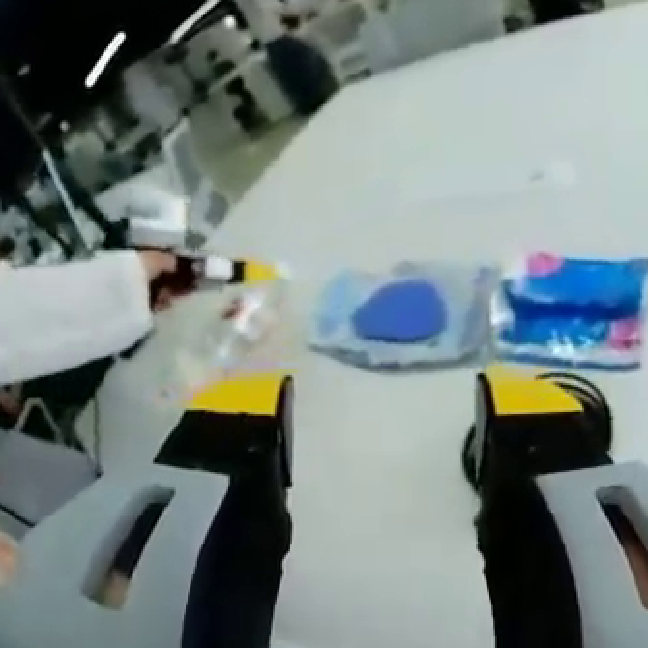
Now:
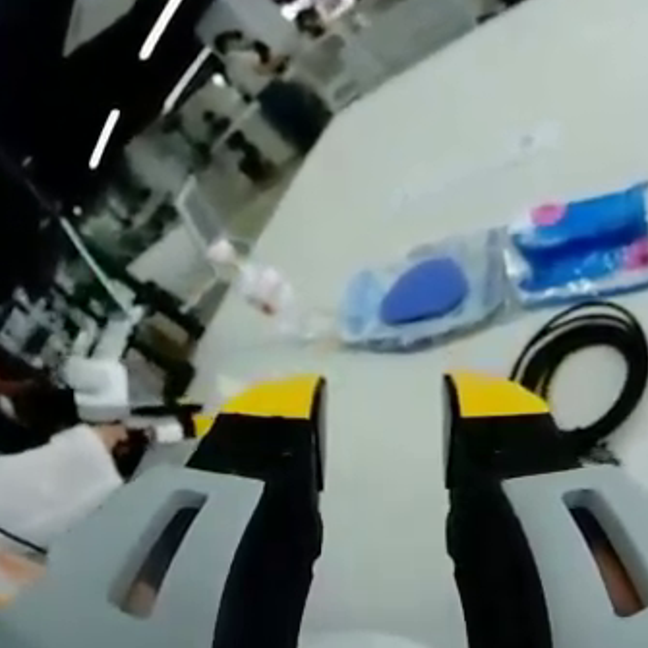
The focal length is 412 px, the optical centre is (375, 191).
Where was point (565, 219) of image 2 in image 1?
[559, 275]
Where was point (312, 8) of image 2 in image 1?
out of view
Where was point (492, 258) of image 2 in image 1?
[478, 297]
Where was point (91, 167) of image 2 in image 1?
[87, 85]
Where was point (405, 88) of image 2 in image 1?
[418, 80]
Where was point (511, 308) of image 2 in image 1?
[487, 355]
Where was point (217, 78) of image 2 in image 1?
[229, 20]
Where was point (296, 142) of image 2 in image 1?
[296, 100]
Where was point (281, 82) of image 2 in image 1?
[292, 37]
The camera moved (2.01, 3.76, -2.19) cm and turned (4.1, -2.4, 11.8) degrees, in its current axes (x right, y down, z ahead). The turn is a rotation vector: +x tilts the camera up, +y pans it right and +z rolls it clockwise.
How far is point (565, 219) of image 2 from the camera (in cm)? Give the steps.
Same point in image 1: (559, 275)
Lens distortion: too large to triangulate
Depth by eye ≈ 34.2 cm
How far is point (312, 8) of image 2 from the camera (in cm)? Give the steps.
Same point in image 1: out of view, so can't triangulate
Depth by eye ≈ 290.2 cm
